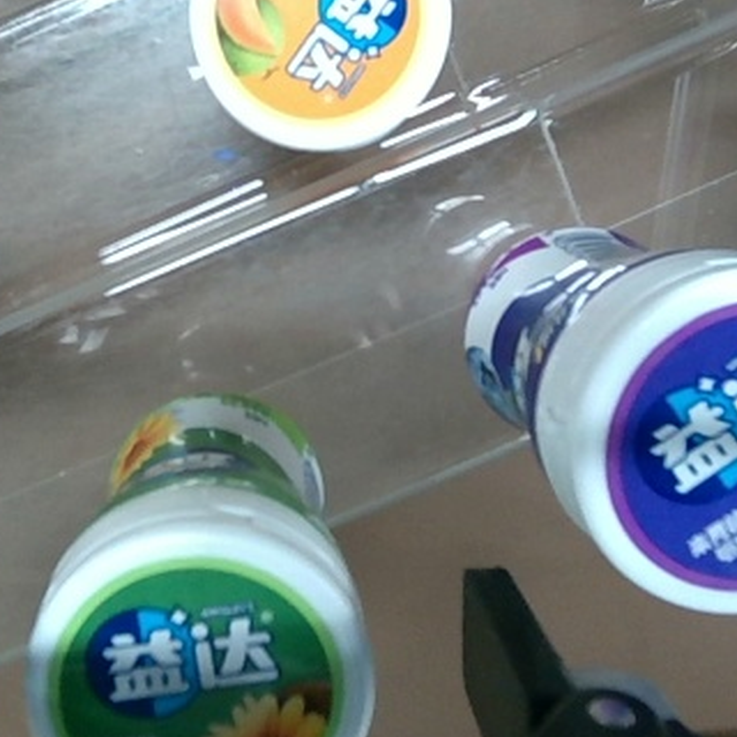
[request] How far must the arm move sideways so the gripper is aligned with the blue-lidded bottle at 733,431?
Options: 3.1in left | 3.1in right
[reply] 3.1in right
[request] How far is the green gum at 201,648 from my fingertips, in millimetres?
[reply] 21mm
